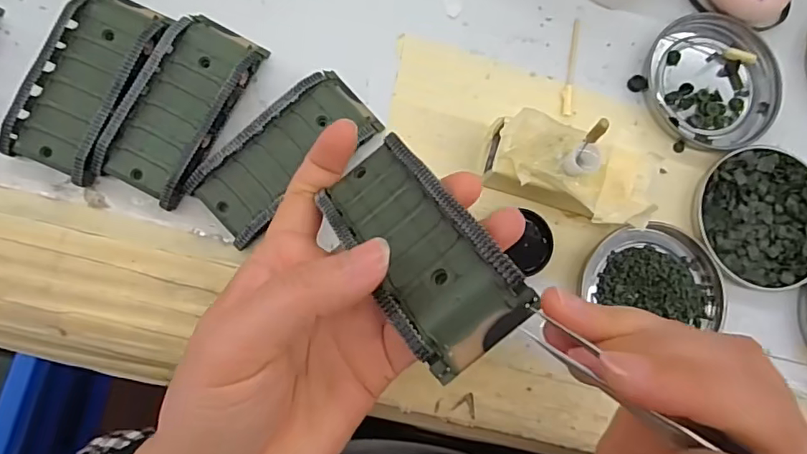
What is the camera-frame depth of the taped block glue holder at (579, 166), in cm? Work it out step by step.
Opposite edges: (486, 150), (655, 206)
True size across the line of sight ≈ 9.1 cm
Size in pixels = √((655 − 486)² + (206 − 150)²) = 178 px
Focal length ≈ 520 px
Distance from the camera = focal length × true size / size in pixels = 520 × 9.1 / 178 = 26.6 cm
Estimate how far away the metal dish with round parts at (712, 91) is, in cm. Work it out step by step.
Opposite edges: (642, 77), (782, 77)
True size across the line of sight ≈ 8.0 cm
Size in pixels = 782 − 642 = 140 px
Distance from the camera = focal length × true size / size in pixels = 520 × 8.0 / 140 = 29.7 cm
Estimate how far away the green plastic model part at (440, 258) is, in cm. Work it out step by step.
Opposite edges: (344, 174), (494, 346)
True size across the line of sight ≈ 8.5 cm
Size in pixels = √((494 − 344)² + (346 − 174)²) = 228 px
Distance from the camera = focal length × true size / size in pixels = 520 × 8.5 / 228 = 19.4 cm
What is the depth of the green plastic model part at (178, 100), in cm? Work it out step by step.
Opposite edges: (225, 28), (129, 185)
True size across the line of sight ≈ 9.4 cm
Size in pixels = √((225 − 129)² + (185 − 28)²) = 184 px
Distance from the camera = focal length × true size / size in pixels = 520 × 9.4 / 184 = 26.6 cm
